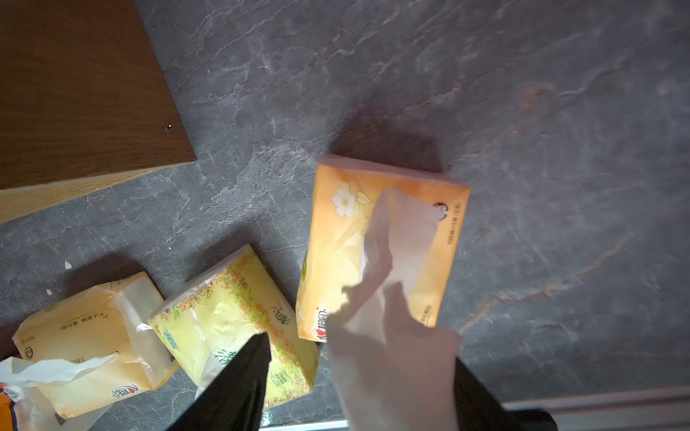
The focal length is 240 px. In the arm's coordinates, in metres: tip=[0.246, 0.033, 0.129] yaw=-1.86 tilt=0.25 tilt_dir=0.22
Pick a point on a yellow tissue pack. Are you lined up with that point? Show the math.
Yellow tissue pack: at (350, 183)
Where the gripper would land: (342, 349)
Error right in the picture: about -0.003 m
Error up in the picture: about 0.052 m
Picture right, in the arm's axes = (cos(yaw), sin(yaw)) = (cos(-1.86), sin(-1.86)) = (-0.285, -0.958)
Picture up, in the arm's axes = (-sin(yaw), cos(yaw)) = (0.958, -0.285)
Move = error right * picture right + error up * picture up = -0.003 * (-0.285, -0.958) + 0.052 * (0.958, -0.285) = (0.051, -0.012) m
Target = tip + move = (0.246, 0.033) + (0.051, -0.012) = (0.297, 0.021) m
Length of the move = sqrt(0.051^2 + (-0.012)^2) = 0.052 m
Lined up (within 0.02 m)? 0.052 >= 0.02, so no
